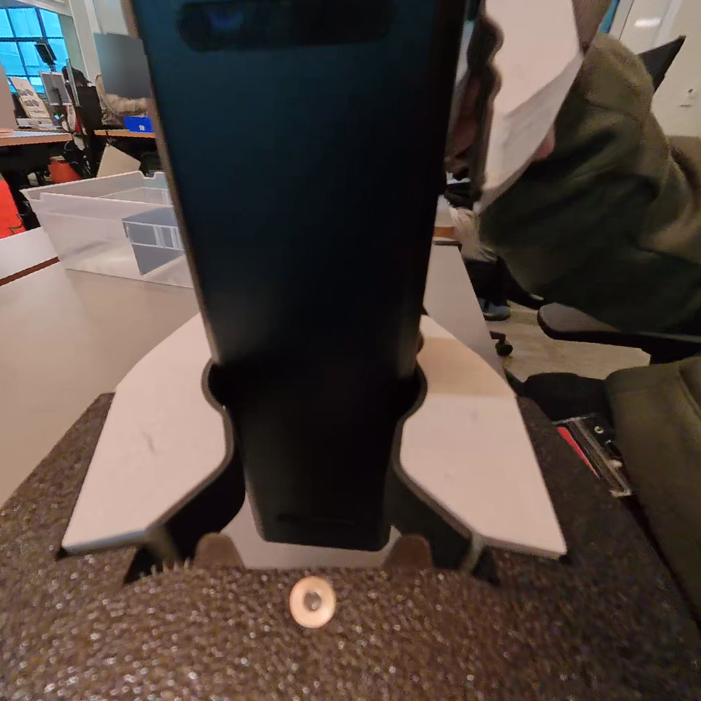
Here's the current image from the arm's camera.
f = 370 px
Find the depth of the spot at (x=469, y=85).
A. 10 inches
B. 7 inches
B
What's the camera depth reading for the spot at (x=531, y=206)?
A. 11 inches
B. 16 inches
A
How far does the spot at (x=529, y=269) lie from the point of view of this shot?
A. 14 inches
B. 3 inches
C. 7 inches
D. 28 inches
A
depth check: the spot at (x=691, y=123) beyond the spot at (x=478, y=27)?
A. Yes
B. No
A
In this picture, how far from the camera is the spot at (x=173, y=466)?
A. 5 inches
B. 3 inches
B
